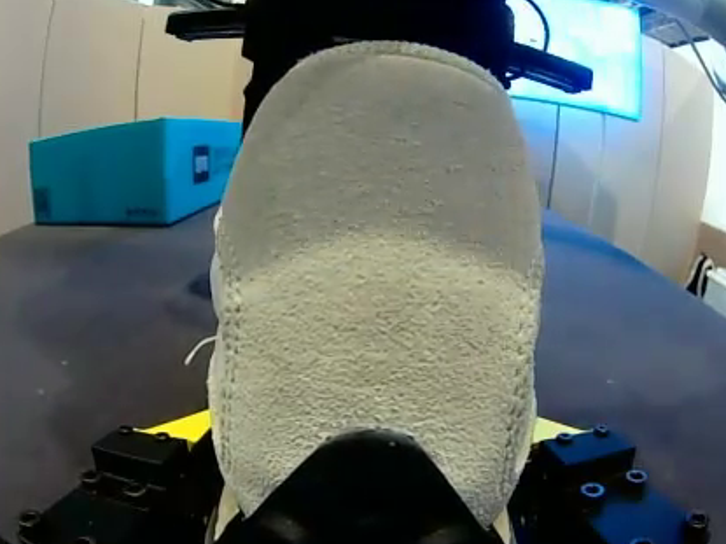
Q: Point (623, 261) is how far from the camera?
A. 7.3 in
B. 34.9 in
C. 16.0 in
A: C. 16.0 in
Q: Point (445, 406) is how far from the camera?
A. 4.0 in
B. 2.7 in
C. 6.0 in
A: B. 2.7 in
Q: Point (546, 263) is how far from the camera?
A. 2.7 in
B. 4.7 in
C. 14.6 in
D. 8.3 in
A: C. 14.6 in
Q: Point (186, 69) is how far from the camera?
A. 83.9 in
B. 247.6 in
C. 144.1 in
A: A. 83.9 in
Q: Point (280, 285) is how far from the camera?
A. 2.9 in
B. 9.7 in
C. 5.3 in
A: A. 2.9 in
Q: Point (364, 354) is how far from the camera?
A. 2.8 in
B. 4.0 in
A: A. 2.8 in
